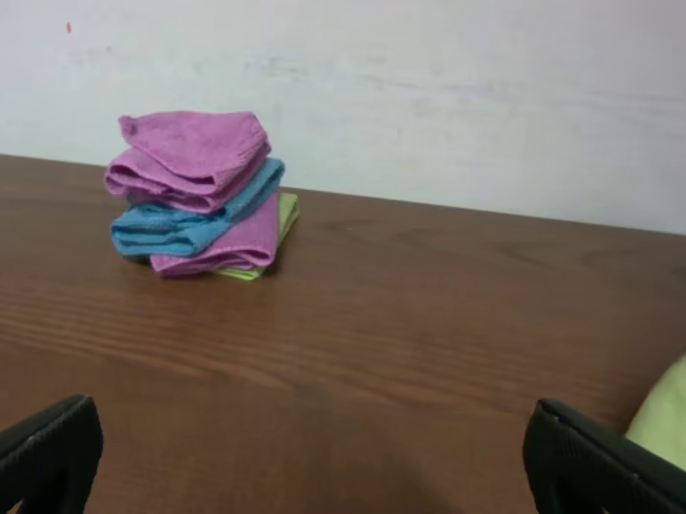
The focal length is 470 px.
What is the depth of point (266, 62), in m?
0.593
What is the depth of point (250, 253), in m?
0.417
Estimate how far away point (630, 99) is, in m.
0.548
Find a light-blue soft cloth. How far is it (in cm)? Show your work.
Position in the image: (165, 230)
Edge pixels: (116, 246), (270, 193)
Span in the image = √((270 - 116)² + (246 - 193)²) = 163 px
Real span ≈ 15.4 cm
Distance = focal length × real span / span in the image = 470 × 15.4 / 163 = 44.4 cm
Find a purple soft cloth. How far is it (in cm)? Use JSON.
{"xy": [243, 249], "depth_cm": 40.8}
